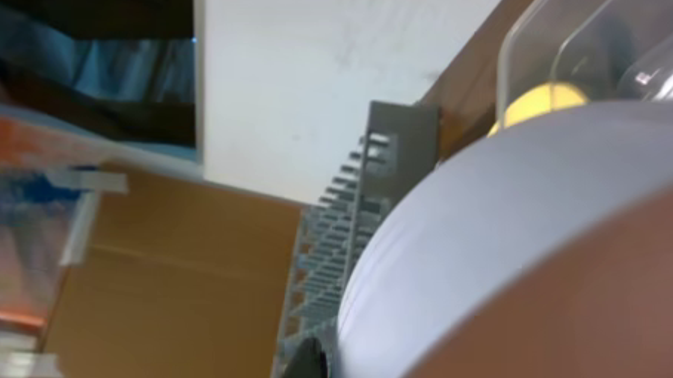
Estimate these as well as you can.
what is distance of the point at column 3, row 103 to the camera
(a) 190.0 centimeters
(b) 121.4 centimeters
(b)

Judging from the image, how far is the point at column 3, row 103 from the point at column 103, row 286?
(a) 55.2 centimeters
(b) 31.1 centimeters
(a)

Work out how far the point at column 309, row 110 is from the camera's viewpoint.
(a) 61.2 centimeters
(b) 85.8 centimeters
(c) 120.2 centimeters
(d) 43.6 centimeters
(b)

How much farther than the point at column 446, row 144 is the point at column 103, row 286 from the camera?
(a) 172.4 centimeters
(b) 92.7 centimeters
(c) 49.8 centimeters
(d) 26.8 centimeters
(c)

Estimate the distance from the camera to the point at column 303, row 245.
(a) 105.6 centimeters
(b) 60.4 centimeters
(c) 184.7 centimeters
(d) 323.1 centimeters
(a)

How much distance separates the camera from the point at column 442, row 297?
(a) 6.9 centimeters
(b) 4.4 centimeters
(a)

